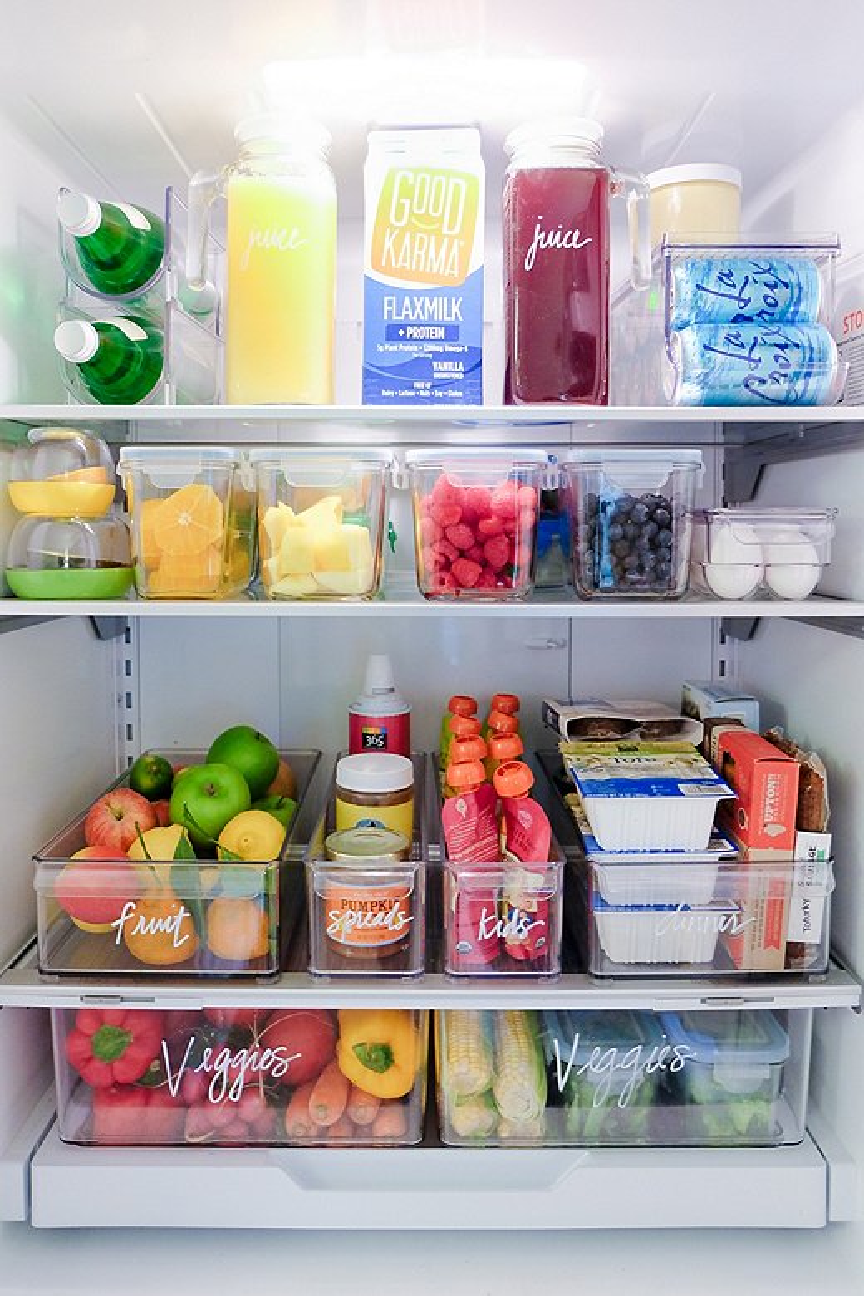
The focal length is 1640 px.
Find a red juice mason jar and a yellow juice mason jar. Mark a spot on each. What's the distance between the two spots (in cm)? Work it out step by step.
Red juice mason jar: at (564, 261), depth: about 142.0 cm
Yellow juice mason jar: at (274, 263), depth: about 141.7 cm
Gap in the image plane: about 25.0 cm
Depth gap = 142.0 - 141.7 = 0.3 cm
Total distance = sqrt(gap in the image plane^2 + depth gap^2) = sqrt(25.0^2 + 0.3^2) = 25.0 cm
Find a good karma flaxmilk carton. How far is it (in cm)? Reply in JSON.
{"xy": [422, 266], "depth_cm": 142.6}
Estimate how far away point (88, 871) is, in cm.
143.3
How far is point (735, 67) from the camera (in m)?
1.343
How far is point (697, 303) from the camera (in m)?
1.414
